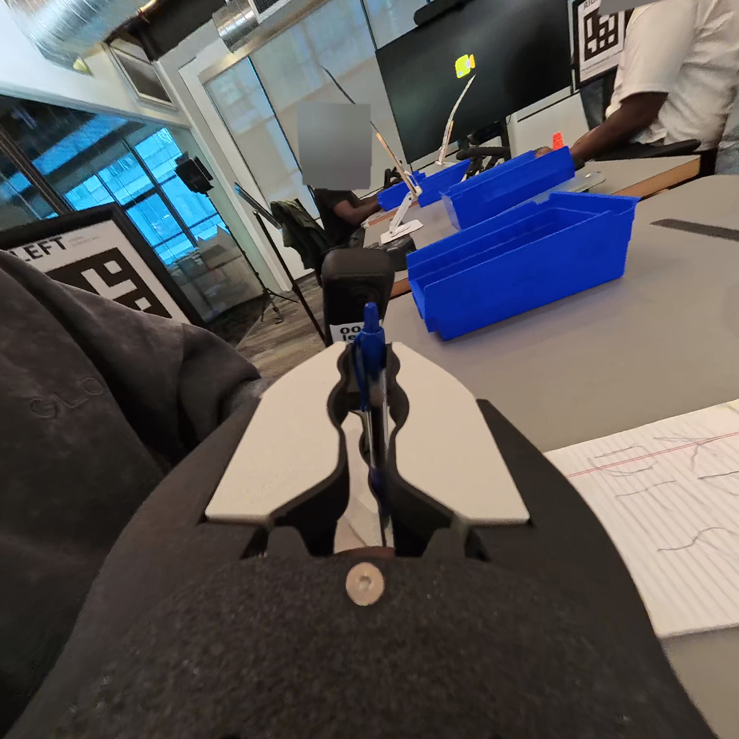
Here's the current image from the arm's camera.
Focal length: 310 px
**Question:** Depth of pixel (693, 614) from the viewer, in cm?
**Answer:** 16.6 cm.

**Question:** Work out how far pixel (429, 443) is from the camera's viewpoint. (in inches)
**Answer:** 3.1 in.

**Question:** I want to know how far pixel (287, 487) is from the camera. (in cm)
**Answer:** 6.8 cm.

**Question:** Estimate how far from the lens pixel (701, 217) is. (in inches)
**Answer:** 19.2 in.

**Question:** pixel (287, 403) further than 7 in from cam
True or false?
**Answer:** False.

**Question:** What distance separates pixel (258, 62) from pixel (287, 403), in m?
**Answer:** 5.686 m.

